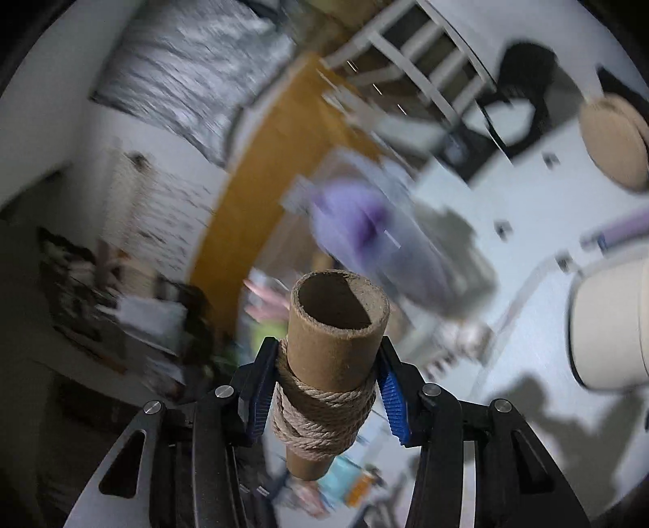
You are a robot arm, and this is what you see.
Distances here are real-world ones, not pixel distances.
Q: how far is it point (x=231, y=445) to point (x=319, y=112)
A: That's roughly 105.6 centimeters.
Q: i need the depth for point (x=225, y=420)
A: Looks like 6.6 centimeters.
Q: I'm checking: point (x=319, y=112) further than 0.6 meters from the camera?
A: yep
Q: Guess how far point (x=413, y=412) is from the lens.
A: The camera is 6.8 centimeters from point (x=413, y=412).
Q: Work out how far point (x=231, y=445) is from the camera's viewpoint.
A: It's roughly 6.1 centimeters from the lens.
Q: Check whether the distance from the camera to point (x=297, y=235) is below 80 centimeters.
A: yep
